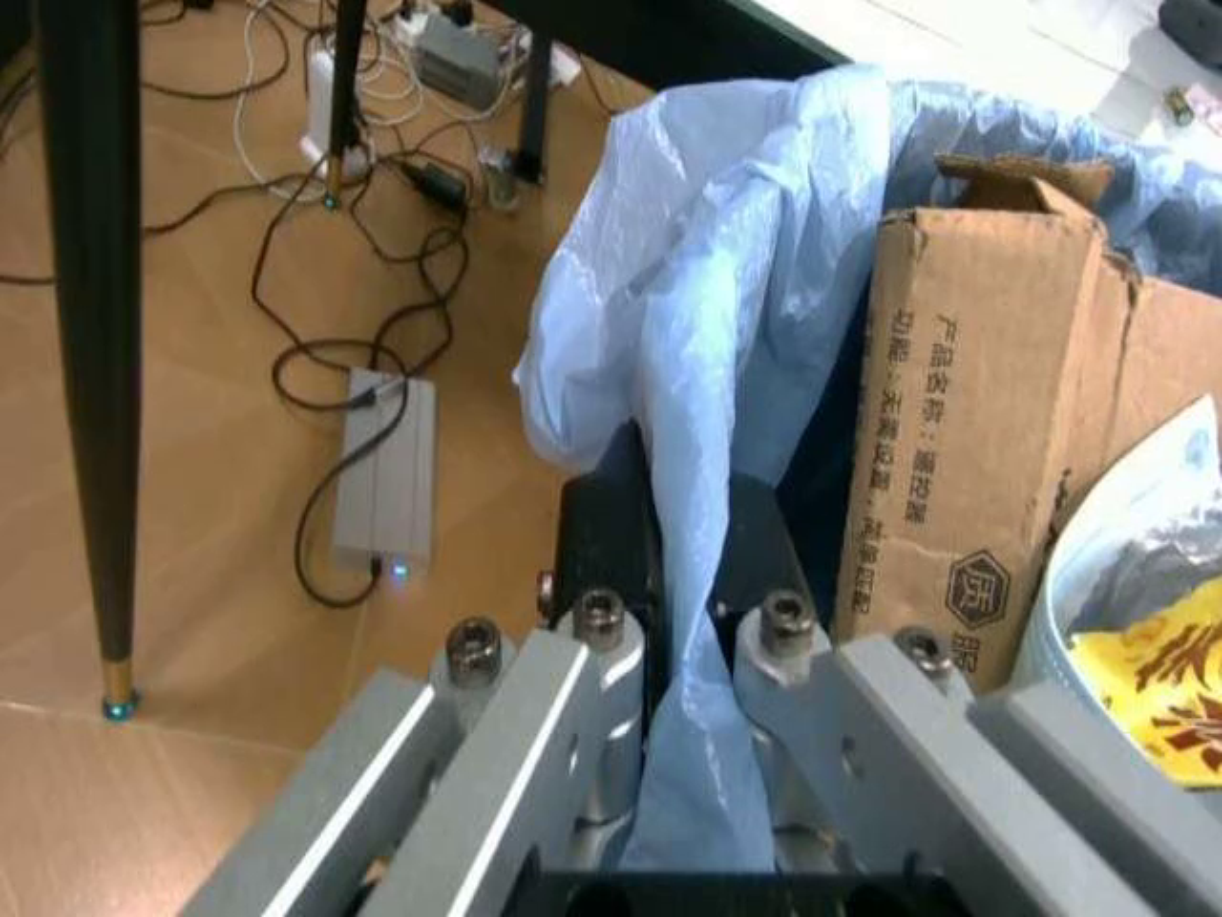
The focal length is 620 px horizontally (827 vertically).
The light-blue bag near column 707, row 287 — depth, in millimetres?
roughly 105 millimetres
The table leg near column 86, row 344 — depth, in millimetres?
roughly 424 millimetres
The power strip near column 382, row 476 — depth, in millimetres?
roughly 911 millimetres
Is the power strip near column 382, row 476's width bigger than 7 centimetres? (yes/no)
yes
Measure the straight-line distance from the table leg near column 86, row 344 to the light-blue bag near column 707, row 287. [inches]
roughly 19.4 inches
